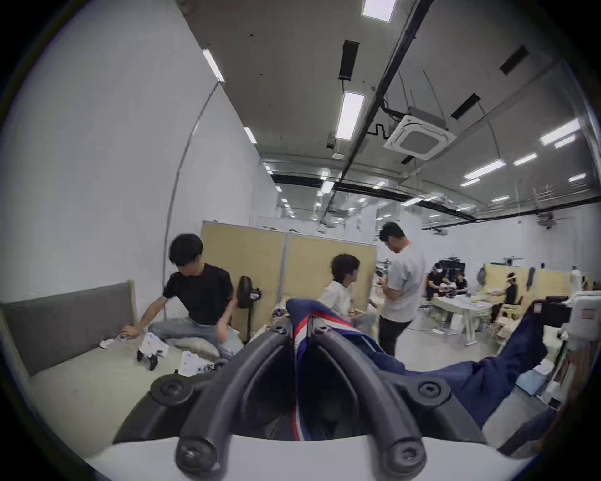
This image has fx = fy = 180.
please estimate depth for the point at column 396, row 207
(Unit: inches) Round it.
roughly 266 inches
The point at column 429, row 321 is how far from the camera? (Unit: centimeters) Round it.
roughly 301 centimeters
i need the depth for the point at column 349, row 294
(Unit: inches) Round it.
roughly 61 inches
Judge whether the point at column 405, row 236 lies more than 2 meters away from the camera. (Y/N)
N
